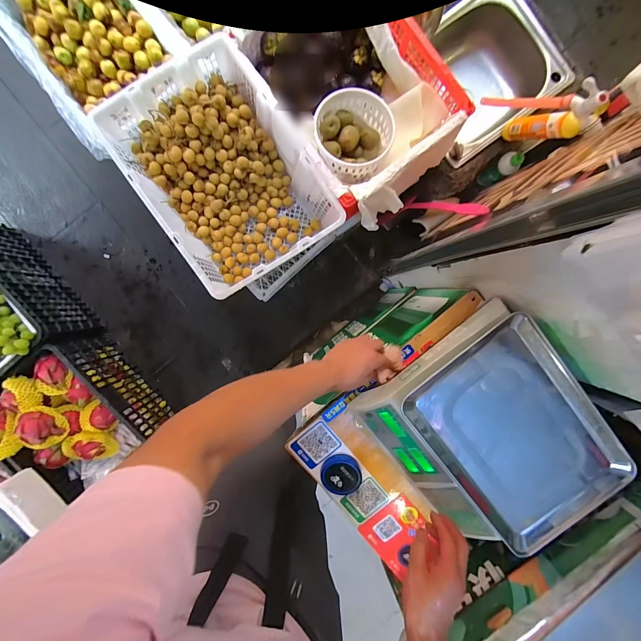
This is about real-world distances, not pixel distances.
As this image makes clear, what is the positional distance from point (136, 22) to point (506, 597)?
1438mm

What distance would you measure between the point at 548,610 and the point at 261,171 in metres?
1.022

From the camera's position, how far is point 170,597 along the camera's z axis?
0.191m

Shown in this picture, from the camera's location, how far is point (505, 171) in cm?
94.9

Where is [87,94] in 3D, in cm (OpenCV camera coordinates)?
(-58.8, -57.0, 78.7)

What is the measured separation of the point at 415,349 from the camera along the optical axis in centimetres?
59.8

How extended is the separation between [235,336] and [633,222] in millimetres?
1143

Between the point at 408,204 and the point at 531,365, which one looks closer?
the point at 531,365

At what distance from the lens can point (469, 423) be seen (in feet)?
1.605

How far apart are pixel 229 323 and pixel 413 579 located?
3.191 ft

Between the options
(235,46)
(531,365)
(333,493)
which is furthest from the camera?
(235,46)

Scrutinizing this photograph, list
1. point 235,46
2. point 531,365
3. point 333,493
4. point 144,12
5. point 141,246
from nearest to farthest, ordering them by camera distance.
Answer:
point 531,365, point 333,493, point 235,46, point 144,12, point 141,246

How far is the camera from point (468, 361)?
18.62 inches

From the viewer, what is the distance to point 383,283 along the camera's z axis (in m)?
1.219

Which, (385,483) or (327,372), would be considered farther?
(385,483)

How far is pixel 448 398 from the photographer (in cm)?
47.9

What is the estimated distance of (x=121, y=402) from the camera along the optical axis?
0.984m

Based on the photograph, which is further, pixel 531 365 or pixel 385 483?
pixel 385 483

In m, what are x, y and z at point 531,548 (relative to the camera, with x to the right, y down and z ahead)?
(0.334, 0.361, 0.494)

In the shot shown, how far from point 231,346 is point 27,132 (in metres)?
1.109

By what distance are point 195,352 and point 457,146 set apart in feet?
3.609

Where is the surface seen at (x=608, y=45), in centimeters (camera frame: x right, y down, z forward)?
(115.8, -110.5, 125.5)

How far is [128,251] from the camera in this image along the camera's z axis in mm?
1188
